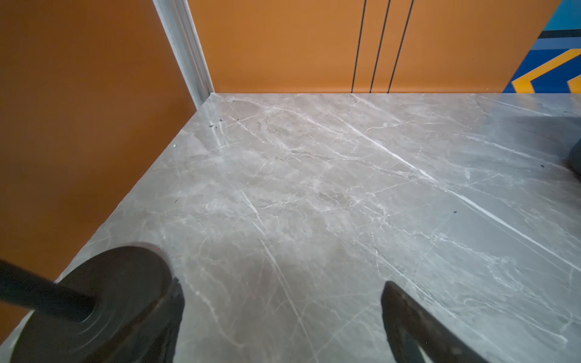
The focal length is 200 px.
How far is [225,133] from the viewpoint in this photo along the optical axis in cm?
34.7

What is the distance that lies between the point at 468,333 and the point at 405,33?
408 mm

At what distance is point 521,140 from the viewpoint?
0.276m

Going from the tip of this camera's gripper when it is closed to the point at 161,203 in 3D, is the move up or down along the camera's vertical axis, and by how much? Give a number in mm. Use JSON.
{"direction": "up", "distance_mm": 21}

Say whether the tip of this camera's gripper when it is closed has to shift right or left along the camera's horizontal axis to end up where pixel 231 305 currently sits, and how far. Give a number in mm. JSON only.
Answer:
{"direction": "left", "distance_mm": 46}

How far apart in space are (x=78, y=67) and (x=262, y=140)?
0.769ft

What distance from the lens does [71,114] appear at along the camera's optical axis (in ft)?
0.766

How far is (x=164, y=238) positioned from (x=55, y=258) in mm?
116

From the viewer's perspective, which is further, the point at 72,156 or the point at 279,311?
the point at 72,156

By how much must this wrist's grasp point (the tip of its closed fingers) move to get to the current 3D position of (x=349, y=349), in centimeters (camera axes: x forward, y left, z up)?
(5.4, -4.8, -6.7)

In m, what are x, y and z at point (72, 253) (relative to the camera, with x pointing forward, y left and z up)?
(0.230, 0.239, -0.080)

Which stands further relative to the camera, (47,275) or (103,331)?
(47,275)

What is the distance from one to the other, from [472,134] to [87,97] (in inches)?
20.30

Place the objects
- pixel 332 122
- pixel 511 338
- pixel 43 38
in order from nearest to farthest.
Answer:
pixel 511 338, pixel 43 38, pixel 332 122

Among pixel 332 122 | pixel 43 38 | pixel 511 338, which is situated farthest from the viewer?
pixel 332 122

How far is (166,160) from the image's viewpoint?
0.314 m

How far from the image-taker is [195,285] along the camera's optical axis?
0.617 feet

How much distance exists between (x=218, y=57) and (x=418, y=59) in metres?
0.395

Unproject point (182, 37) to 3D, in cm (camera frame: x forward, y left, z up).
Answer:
(39.1, 19.4, 25.3)

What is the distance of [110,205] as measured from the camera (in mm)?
267

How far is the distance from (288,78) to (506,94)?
1.291 feet

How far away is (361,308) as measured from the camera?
165mm

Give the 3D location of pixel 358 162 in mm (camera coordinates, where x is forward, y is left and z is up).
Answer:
(275, -101, 20)

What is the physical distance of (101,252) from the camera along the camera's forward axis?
0.219 meters

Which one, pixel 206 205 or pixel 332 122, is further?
pixel 332 122

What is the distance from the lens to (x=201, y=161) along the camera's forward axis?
0.306 meters

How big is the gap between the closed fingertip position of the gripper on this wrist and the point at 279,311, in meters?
0.091
